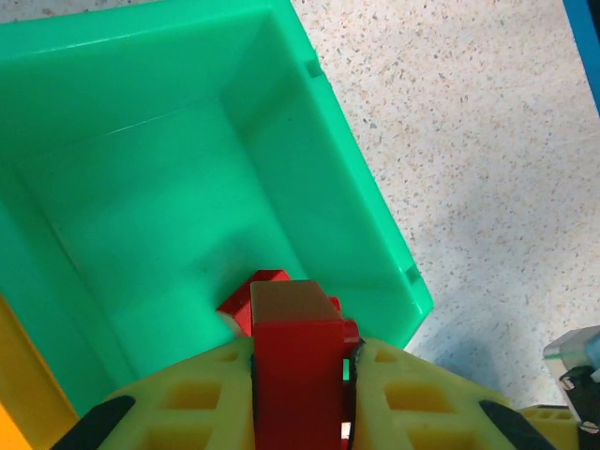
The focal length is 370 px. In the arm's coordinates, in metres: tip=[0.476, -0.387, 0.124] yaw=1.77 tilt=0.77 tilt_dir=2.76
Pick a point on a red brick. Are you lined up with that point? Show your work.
Red brick: pixel (295, 342)
Spot straight below the gripper: (214, 320)
Gap right in the picture ≈ -0.011 m (measured parallel to the ground, though from here the point appears right of the landing spot)
Gap up in the picture ≈ 0.007 m (measured parallel to the ground, though from here the point appears below the landing spot)
Picture right, in the arm's axes = (cos(yaw), sin(yaw)) = (cos(1.77), sin(1.77)) = (-0.198, 0.980)
Picture up, in the arm's axes = (-sin(yaw), cos(yaw)) = (-0.980, -0.198)
Move = gap right × picture right + gap up × picture up = -0.011 × (-0.198, 0.980) + 0.007 × (-0.980, -0.198) = (-0.005, -0.012) m
Target = tip + move = (0.476, -0.387) + (-0.005, -0.012) = (0.471, -0.399) m
Length of the move = √((-0.005)² + (-0.012)²) = 0.013 m
Lined up (within 0.02 m)? 0.013 < 0.02, so yes
